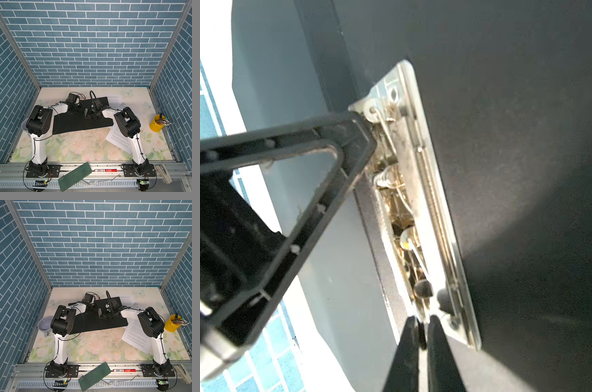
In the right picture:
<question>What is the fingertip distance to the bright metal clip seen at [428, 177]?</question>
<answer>Around 0.057 metres, I'd say.</answer>
